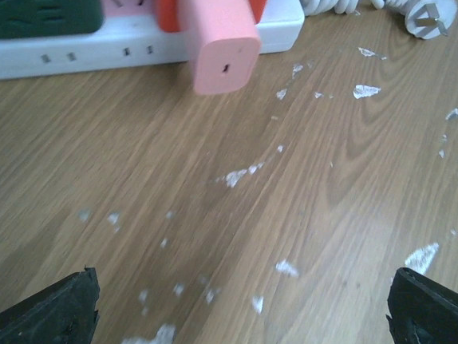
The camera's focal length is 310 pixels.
Question: After going 60 mm forward, am I still short of the dark green cube? (Y/N)
Answer: Y

Question: What do the fingertips have to move, sideways, up/down and forward/back, to reach the pink plug seen at <217, 22>? Reply in plain English.
Answer: 10 mm left, 74 mm up and 64 mm forward in the gripper frame.

Question: Calculate the gripper-frame translation, excluding approach, that aligns the gripper with the dark green cube. Reply in plain English.
Answer: 96 mm left and 80 mm up, roughly.

